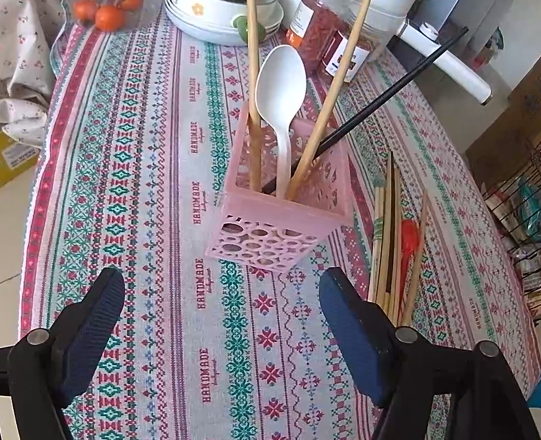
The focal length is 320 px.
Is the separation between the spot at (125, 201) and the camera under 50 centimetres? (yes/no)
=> yes
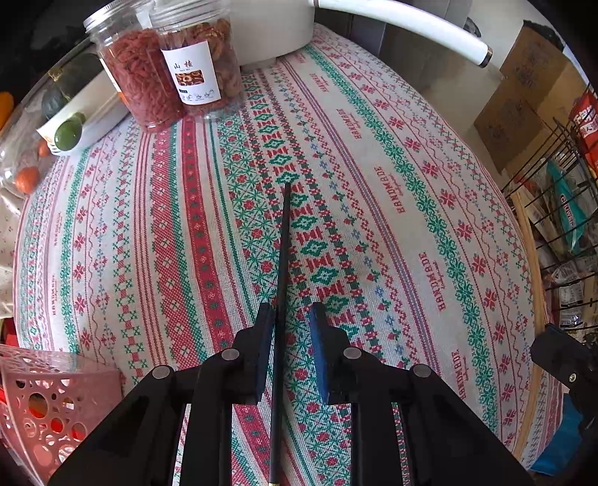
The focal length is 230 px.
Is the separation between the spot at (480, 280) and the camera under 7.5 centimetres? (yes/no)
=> no
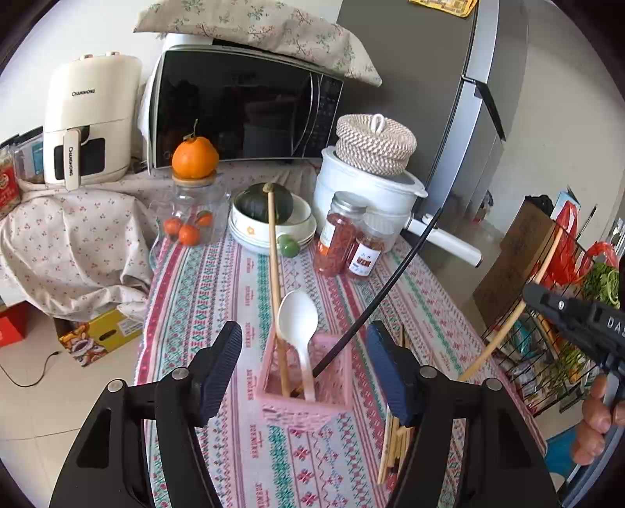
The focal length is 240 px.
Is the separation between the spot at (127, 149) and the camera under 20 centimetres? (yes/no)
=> no
